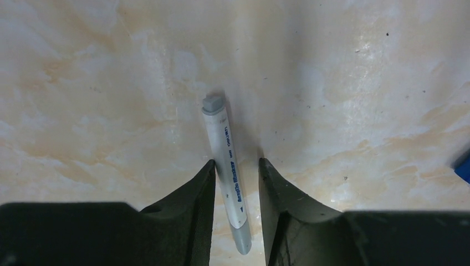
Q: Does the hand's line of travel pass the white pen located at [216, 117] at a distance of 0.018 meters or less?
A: nope
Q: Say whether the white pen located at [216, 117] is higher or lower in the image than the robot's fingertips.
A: higher
